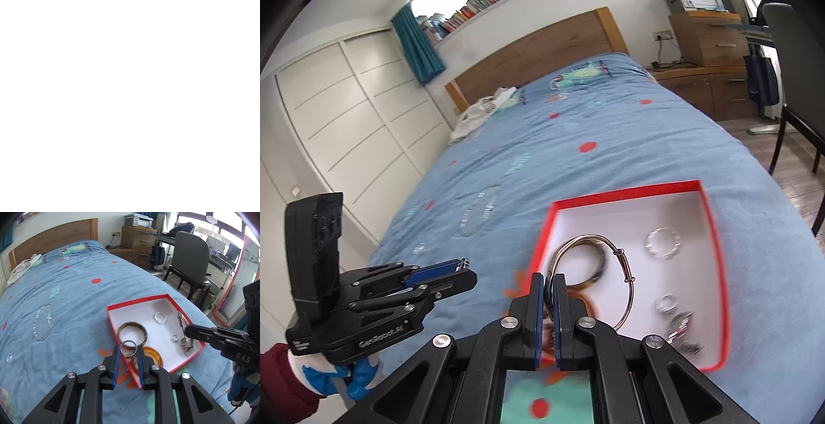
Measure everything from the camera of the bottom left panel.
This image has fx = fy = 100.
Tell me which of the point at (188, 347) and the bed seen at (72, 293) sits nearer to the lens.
The point at (188, 347).
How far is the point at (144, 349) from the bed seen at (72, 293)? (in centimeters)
33.6cm.
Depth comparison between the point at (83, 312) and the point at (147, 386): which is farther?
The point at (83, 312).
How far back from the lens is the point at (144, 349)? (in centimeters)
22.0cm.
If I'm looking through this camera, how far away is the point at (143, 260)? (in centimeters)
159.3cm.
